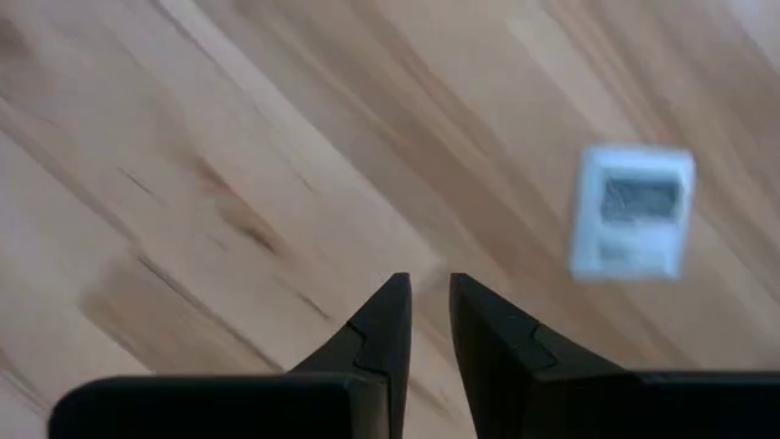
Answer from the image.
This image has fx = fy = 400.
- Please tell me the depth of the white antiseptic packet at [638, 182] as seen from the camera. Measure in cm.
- 17.9 cm
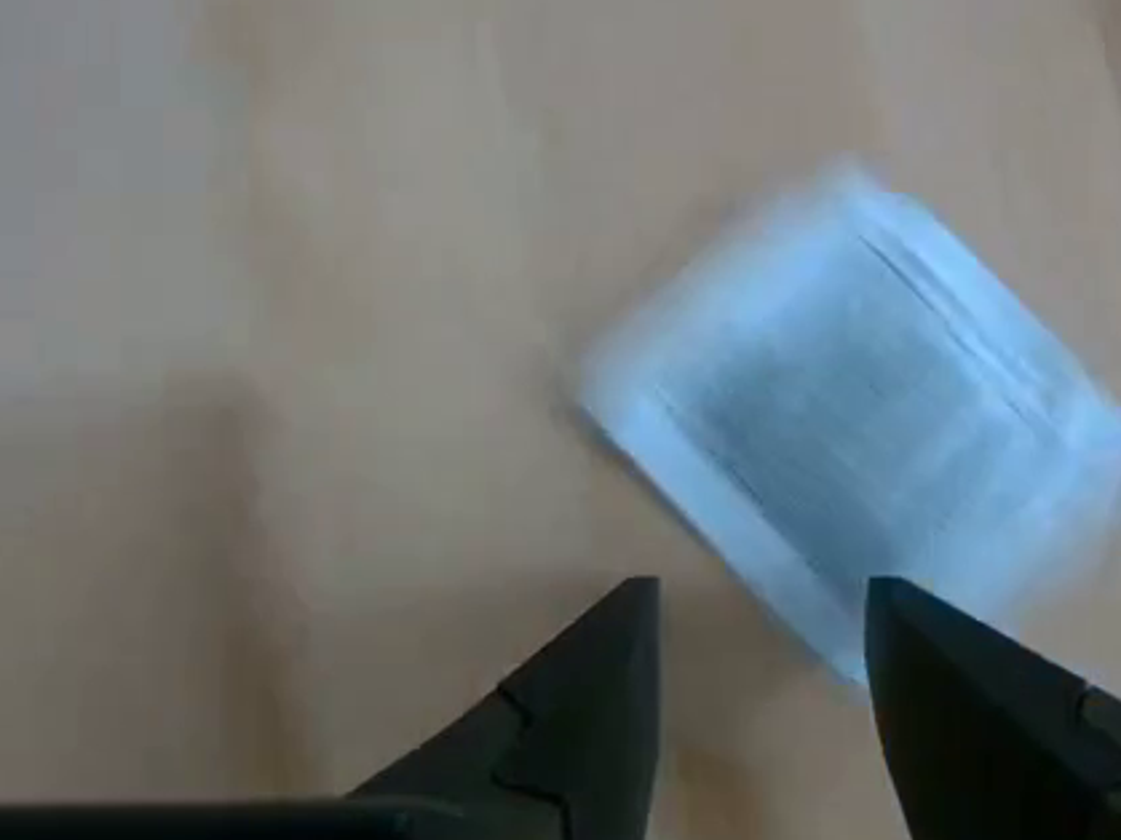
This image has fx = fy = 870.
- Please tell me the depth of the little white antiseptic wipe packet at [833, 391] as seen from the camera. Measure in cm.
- 11.2 cm
